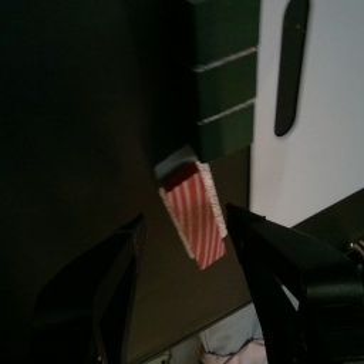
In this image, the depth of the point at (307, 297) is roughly 2.8 inches.
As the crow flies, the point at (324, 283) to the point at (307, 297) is 0.3 inches.
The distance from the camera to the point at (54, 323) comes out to 2.7 inches.
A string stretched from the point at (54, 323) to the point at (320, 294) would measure 3.3 inches.
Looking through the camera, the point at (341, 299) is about 2.8 inches away.
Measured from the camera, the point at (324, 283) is 2.8 inches away.
